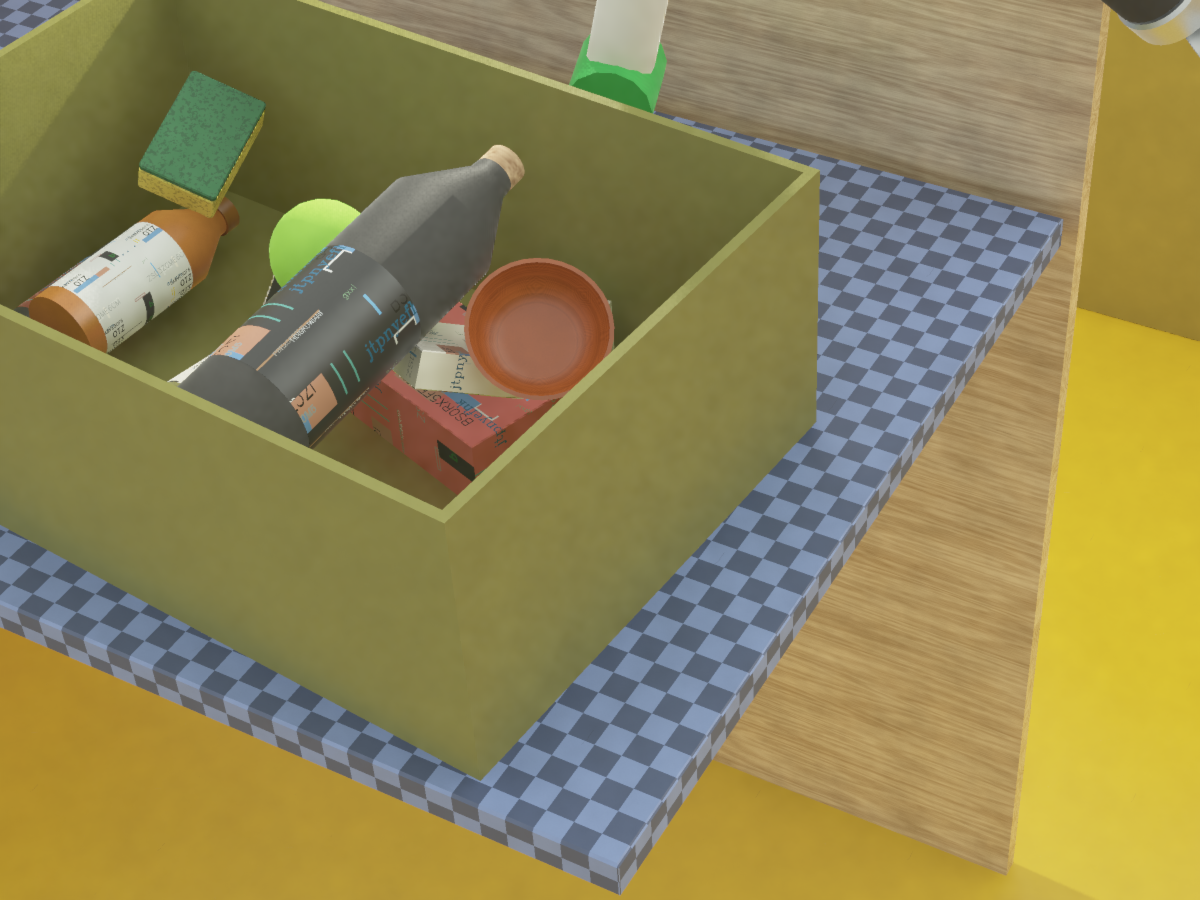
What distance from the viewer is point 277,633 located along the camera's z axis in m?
1.395

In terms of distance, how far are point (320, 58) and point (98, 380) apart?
0.426m

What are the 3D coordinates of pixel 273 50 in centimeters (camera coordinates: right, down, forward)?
(-25.4, -31.1, 169.7)

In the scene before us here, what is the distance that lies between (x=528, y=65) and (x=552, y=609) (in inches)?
30.05

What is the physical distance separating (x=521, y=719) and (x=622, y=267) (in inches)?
15.33

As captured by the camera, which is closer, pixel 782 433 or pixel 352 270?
pixel 352 270

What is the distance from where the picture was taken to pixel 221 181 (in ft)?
5.415

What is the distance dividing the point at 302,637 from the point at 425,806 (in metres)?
0.132

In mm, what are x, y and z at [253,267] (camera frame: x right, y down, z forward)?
(-280, -147, 1760)

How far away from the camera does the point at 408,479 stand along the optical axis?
61.33 inches

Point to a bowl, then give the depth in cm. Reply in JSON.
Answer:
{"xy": [538, 328], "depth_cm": 146.9}

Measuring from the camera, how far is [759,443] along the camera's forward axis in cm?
151.6

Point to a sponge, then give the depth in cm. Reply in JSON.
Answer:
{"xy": [201, 144], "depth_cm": 165.9}

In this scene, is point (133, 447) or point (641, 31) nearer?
point (133, 447)

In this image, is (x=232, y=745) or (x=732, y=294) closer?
(x=732, y=294)

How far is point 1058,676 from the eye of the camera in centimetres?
253.8

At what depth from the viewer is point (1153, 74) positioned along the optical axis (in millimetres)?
2759

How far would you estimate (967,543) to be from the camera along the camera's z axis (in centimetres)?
205.3

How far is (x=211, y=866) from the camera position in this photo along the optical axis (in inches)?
94.37
